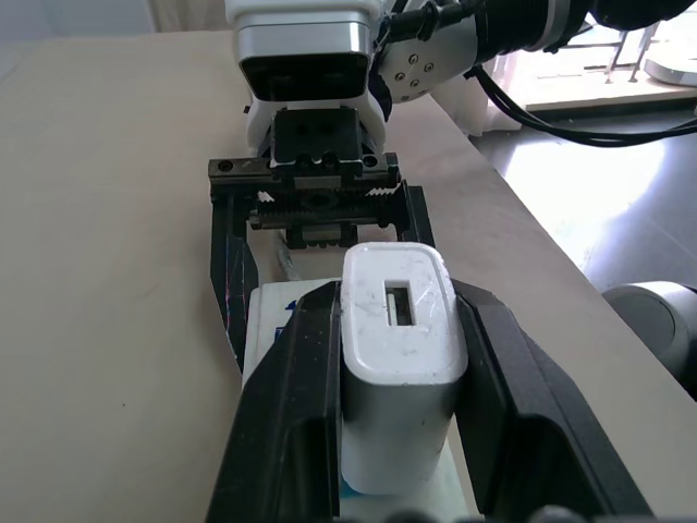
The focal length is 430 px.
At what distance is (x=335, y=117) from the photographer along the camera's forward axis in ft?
0.530

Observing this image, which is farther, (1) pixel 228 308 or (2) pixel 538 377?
(1) pixel 228 308

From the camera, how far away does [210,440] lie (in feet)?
0.506

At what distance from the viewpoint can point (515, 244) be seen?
0.235 meters

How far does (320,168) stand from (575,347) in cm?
13.4

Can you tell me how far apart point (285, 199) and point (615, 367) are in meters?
0.155

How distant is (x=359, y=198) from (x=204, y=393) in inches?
4.00

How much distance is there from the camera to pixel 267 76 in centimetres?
13.2

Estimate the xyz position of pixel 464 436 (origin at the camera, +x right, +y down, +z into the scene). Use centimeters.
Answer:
(2.1, 3.2, 7.8)

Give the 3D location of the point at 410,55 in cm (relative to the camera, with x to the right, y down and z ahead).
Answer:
(3.3, -11.2, 23.1)

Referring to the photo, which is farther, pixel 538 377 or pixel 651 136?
pixel 651 136

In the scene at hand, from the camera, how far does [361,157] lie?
0.158 metres

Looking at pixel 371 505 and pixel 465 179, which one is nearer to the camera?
pixel 371 505

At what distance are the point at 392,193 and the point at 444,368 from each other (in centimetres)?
12.5

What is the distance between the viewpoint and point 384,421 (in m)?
0.078

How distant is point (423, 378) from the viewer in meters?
0.071

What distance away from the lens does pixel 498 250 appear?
0.232 metres

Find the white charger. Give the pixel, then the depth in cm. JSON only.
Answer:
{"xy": [394, 377], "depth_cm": 7.1}
